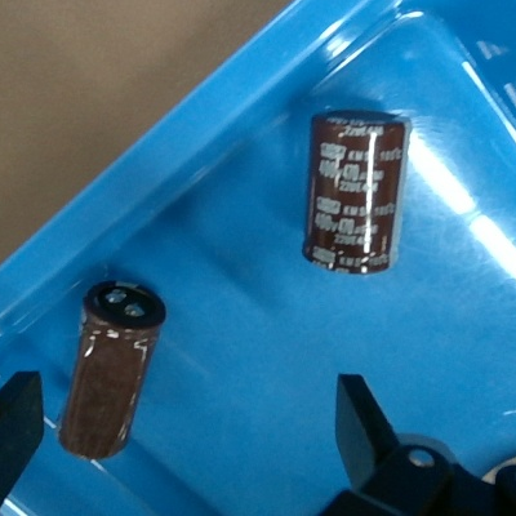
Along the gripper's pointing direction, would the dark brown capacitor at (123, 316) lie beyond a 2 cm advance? no
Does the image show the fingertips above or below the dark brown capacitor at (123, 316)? below
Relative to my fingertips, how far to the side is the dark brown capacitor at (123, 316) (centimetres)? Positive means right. -2.3
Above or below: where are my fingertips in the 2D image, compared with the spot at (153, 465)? above
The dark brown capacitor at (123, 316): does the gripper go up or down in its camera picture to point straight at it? up
